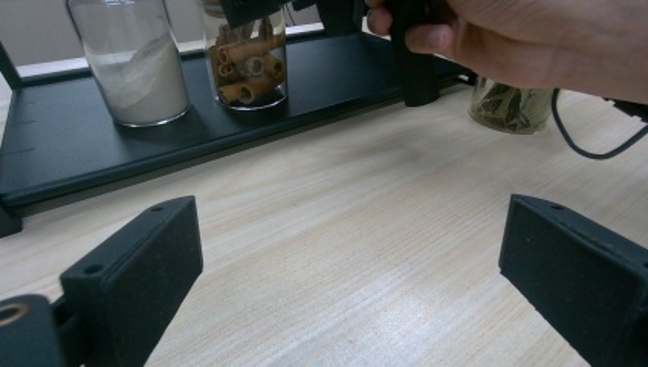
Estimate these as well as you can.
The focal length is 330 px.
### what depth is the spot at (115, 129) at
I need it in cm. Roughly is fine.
25 cm

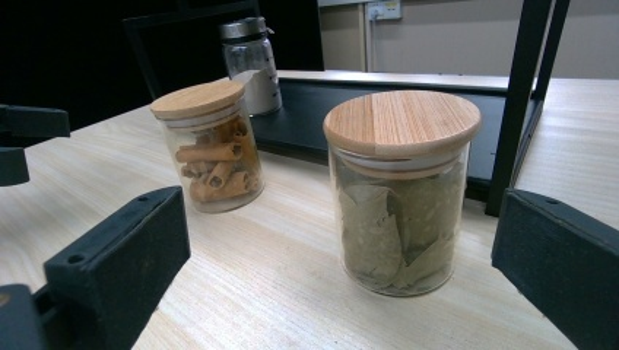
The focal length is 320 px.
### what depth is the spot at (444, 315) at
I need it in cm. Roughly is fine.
15 cm

